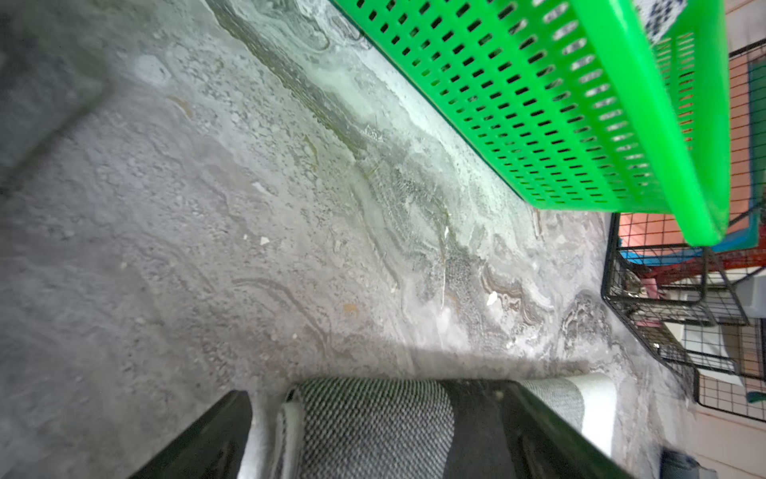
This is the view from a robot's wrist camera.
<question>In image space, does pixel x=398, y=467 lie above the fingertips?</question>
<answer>No.</answer>
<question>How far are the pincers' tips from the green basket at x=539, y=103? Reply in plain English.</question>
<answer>About 0.139 m.</answer>
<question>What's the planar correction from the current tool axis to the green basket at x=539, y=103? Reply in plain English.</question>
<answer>Move the gripper 0.076 m to the right and 0.086 m up.</answer>
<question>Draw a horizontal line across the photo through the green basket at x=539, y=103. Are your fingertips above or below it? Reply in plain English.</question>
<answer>The fingertips appear below the green basket at x=539, y=103 in the photo.</answer>
